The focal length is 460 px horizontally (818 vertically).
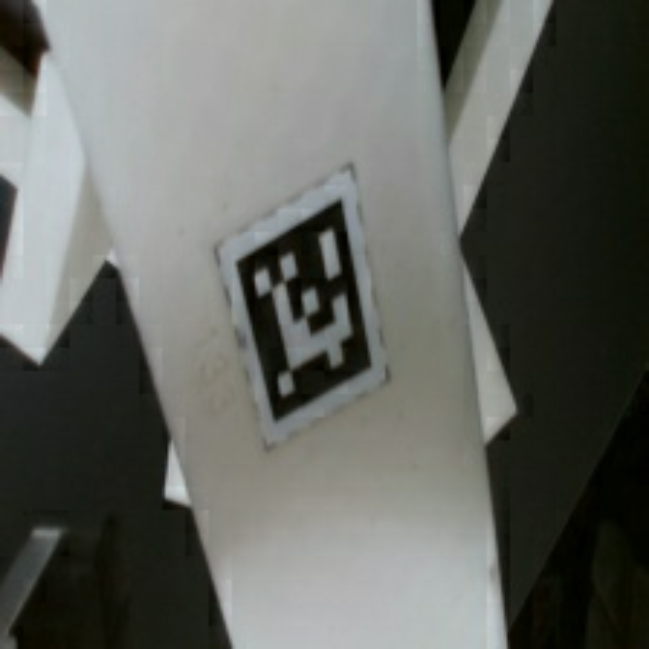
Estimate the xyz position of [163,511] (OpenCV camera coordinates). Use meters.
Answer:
(-0.103, 0.067, 0.286)

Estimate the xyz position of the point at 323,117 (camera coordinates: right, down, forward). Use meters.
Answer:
(-0.001, -0.019, 0.076)

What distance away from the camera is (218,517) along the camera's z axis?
0.091 m

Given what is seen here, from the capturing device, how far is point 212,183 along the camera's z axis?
7.7 centimetres

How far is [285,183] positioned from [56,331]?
0.079m

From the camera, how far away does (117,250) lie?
0.078 meters

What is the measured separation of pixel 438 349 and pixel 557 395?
236 millimetres

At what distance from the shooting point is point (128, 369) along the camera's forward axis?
0.859ft

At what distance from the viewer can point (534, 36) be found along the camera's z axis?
0.208 m

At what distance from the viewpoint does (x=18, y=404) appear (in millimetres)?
260

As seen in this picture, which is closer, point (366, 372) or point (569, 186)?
point (366, 372)

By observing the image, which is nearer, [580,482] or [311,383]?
[311,383]

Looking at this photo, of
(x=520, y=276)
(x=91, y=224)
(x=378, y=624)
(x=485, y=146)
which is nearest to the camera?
(x=378, y=624)

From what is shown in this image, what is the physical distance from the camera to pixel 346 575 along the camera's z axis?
9.7 centimetres

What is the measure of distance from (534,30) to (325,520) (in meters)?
0.176

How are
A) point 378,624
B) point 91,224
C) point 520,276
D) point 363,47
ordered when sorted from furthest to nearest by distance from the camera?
point 520,276, point 91,224, point 378,624, point 363,47

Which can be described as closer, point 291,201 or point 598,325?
point 291,201

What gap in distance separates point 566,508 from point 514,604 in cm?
5.3

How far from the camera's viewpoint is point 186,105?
0.074 m

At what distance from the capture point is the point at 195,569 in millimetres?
298

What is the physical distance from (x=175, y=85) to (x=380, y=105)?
0.033 metres

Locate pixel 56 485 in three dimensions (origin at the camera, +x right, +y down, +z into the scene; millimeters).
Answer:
(-163, 56, 274)

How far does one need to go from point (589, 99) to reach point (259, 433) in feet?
0.771
